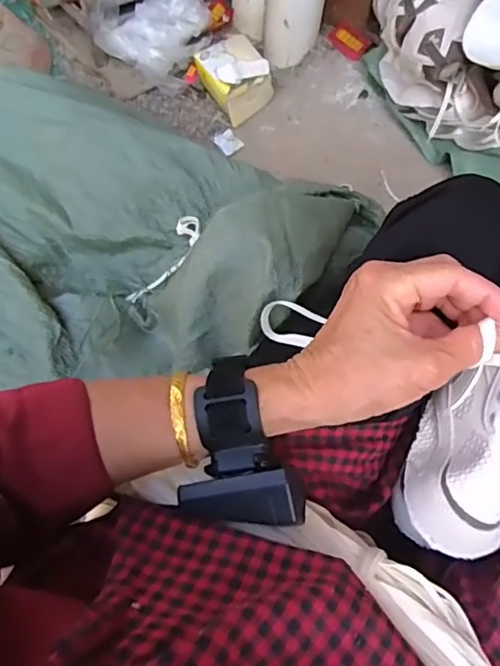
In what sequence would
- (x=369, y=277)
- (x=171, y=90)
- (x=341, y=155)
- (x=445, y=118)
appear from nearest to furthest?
(x=369, y=277) → (x=445, y=118) → (x=341, y=155) → (x=171, y=90)

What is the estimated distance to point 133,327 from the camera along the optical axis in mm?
728

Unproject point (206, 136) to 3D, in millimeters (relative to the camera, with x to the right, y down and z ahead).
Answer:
(-86, -384, 1064)

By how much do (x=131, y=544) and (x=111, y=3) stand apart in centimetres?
107.8

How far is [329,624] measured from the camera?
267mm

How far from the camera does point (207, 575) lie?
0.947 feet

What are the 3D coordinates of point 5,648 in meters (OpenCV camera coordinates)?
(-0.088, 0.112, 0.211)

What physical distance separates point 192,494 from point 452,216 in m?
0.246

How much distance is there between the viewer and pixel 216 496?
0.330m

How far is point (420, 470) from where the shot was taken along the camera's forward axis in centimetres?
36.5

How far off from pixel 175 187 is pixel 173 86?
0.428 meters

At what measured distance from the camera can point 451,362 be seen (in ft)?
0.988

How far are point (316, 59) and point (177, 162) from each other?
488 mm

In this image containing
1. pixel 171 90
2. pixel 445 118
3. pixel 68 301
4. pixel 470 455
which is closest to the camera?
pixel 470 455

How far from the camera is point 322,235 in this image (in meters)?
0.643

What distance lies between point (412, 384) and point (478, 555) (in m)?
0.139

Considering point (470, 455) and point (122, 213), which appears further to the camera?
point (122, 213)

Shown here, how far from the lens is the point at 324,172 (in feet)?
3.215

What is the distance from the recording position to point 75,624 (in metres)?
0.236

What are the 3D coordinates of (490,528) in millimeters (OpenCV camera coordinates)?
(146, 118, 345)

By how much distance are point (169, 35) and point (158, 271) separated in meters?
0.559

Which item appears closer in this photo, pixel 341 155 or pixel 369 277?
pixel 369 277
